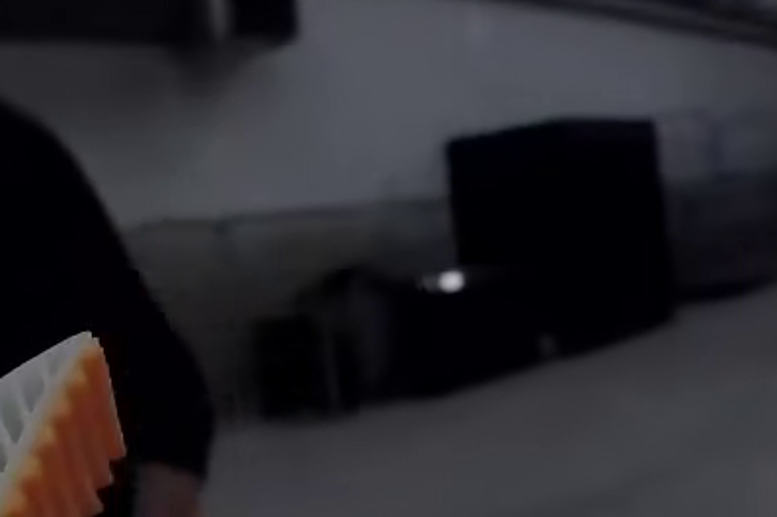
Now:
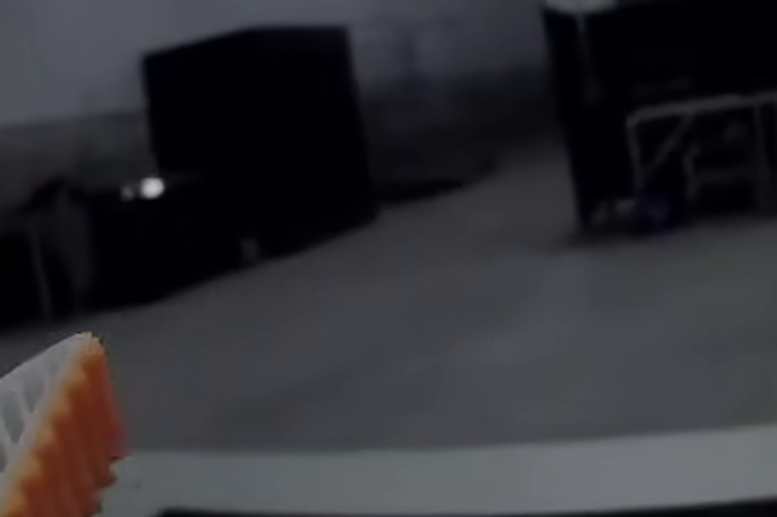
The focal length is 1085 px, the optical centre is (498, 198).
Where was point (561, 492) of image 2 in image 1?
out of view
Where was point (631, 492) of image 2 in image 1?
out of view
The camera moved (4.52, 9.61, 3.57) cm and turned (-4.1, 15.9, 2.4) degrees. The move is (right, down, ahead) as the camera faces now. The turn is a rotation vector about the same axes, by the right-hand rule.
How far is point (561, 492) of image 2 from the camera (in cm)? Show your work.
Match in image 1: out of view, so can't triangulate
Estimated depth ≈ 108.0 cm
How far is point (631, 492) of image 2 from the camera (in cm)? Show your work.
Match in image 1: out of view, so can't triangulate
Estimated depth ≈ 104.2 cm
